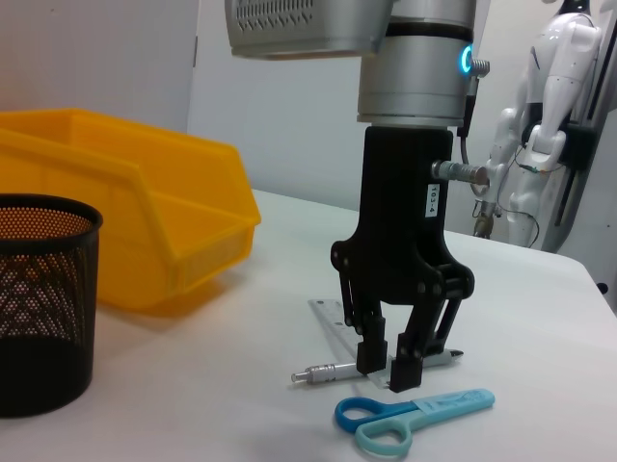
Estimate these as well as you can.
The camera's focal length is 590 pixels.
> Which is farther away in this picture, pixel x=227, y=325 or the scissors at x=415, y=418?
Pixel x=227, y=325.
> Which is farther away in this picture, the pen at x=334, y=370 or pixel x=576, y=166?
Pixel x=576, y=166.
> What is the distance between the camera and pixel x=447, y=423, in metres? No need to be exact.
0.38 metres.
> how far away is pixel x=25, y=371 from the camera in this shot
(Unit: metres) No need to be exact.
0.32 metres.
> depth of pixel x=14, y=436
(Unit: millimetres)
310 millimetres.
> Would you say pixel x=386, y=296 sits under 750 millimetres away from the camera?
Yes.
